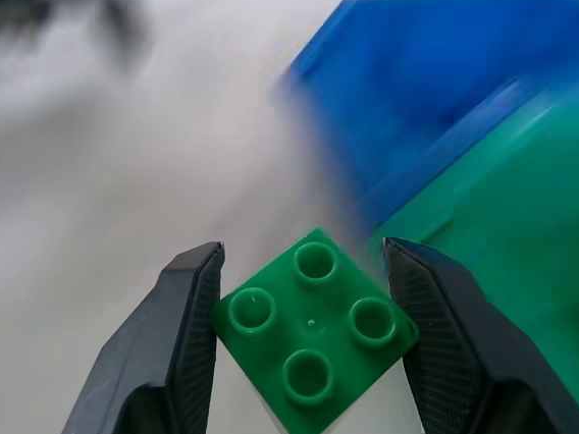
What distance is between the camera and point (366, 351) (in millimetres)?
74

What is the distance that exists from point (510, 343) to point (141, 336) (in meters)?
0.057

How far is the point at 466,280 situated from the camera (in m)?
0.074

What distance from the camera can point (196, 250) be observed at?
93 mm

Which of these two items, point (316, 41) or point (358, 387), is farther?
point (316, 41)

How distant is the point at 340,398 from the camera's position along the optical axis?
0.072m

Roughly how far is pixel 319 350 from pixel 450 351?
0.023 m

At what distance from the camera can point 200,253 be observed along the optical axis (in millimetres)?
91

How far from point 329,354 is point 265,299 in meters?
0.016

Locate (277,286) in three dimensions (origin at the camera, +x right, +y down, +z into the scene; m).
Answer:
(-0.002, 0.014, 0.082)

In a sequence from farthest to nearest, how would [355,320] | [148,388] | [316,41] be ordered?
[316,41] → [355,320] → [148,388]

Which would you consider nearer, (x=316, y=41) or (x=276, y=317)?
(x=276, y=317)

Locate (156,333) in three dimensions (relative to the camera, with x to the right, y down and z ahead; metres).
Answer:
(-0.021, 0.019, 0.064)

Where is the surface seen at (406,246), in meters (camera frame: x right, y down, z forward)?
(0.027, 0.007, 0.092)

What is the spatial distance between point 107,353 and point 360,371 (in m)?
0.043

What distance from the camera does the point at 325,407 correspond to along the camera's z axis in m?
0.073

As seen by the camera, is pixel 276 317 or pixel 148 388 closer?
pixel 148 388

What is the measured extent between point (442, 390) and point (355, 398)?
1.5 cm

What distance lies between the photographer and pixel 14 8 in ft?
0.612

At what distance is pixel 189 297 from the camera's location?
0.073 metres

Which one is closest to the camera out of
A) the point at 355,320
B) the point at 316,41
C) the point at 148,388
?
the point at 148,388

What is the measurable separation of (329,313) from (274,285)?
13 millimetres

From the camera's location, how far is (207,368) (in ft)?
0.256
